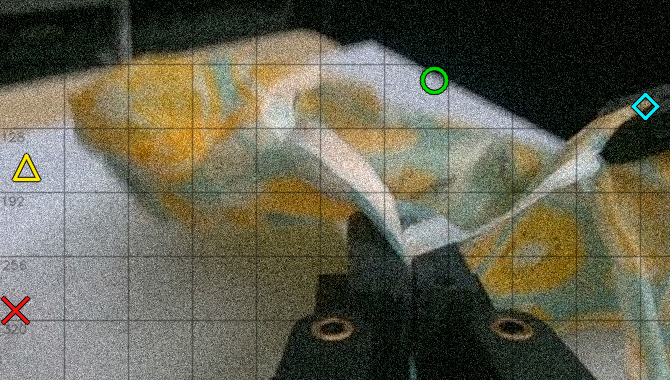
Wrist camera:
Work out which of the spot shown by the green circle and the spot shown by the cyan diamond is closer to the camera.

The spot shown by the cyan diamond.

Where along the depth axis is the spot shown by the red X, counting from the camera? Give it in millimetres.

241 millimetres.

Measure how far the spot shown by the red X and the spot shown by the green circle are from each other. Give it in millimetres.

435 millimetres.

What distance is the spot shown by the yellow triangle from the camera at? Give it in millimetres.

319 millimetres.

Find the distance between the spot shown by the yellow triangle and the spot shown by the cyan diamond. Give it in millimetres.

340 millimetres.

